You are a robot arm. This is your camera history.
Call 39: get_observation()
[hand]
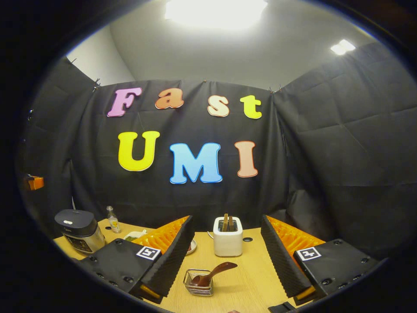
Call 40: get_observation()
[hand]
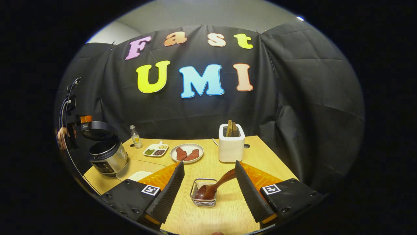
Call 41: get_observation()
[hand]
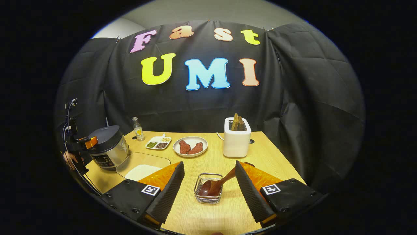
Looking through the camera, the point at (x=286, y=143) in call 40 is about 25 in away.
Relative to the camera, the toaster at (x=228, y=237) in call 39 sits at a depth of 18 in.
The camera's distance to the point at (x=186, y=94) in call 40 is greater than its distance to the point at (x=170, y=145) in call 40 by 5 in.
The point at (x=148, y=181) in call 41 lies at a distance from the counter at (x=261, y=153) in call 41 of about 21 in.
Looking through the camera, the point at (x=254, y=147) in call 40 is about 23 in away.
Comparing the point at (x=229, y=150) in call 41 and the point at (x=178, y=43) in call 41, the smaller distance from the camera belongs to the point at (x=229, y=150) in call 41.
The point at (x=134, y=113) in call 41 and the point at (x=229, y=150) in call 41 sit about 36 in from each other.
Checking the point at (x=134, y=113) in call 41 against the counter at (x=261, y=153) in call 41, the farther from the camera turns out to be the point at (x=134, y=113) in call 41.
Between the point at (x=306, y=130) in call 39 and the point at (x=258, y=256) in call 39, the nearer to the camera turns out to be the point at (x=258, y=256) in call 39.
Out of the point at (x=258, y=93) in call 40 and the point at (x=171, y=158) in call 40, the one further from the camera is the point at (x=258, y=93) in call 40.
